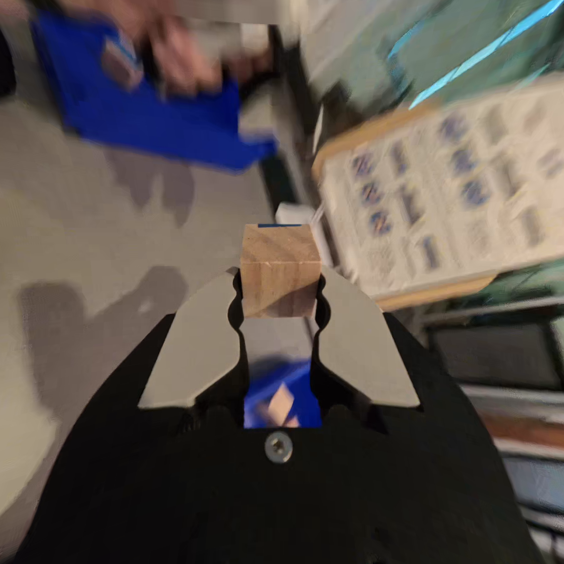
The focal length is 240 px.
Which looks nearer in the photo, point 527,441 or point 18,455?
point 18,455

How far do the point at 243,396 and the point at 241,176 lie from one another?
0.499 meters

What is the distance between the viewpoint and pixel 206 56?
0.555 feet

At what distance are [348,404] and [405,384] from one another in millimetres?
17

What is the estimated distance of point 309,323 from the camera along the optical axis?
53.7cm

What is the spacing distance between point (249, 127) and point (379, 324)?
6.62 inches

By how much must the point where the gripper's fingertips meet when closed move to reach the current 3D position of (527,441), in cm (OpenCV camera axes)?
(205.9, 133.8, 183.6)

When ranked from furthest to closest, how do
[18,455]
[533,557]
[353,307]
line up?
[18,455] → [353,307] → [533,557]

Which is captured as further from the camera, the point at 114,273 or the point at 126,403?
the point at 114,273

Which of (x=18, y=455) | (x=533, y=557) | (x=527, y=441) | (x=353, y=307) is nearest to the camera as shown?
(x=533, y=557)

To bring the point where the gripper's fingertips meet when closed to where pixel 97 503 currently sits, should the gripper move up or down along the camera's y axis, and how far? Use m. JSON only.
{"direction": "down", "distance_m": 0.046}

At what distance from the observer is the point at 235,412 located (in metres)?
0.267

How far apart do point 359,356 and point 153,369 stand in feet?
0.209

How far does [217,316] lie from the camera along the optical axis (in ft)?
0.304

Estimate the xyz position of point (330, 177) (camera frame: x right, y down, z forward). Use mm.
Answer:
(94, -202, 458)

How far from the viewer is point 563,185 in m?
0.371

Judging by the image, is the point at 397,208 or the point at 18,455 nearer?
the point at 18,455

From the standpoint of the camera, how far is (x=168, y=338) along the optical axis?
0.083 meters

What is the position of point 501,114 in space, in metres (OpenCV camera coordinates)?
(0.357, -0.272, 0.384)

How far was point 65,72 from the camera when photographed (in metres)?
0.263

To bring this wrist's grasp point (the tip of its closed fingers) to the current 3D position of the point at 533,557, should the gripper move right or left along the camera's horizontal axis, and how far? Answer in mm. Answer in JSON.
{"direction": "right", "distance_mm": 44}

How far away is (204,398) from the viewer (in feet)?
0.212

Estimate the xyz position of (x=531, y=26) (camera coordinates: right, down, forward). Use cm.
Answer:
(371.6, -380.4, 352.4)

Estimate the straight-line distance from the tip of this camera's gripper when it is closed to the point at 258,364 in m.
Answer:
0.305

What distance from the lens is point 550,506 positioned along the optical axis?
616 mm

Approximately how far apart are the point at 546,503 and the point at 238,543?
1.057 metres

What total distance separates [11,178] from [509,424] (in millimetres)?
3298
